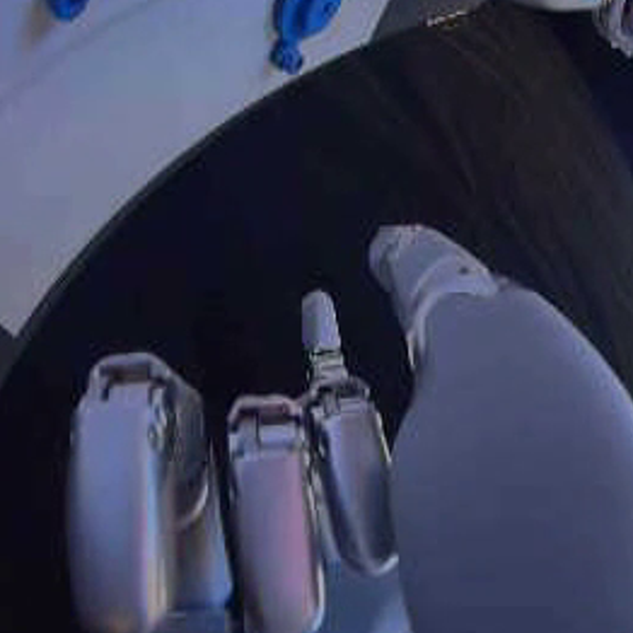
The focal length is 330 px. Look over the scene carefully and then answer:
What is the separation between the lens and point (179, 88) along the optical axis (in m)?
0.187

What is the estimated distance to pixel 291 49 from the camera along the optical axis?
0.228 meters

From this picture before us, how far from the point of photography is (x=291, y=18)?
20.1 centimetres

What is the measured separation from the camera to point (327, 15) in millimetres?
212

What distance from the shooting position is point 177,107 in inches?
7.82

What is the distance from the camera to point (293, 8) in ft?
0.641
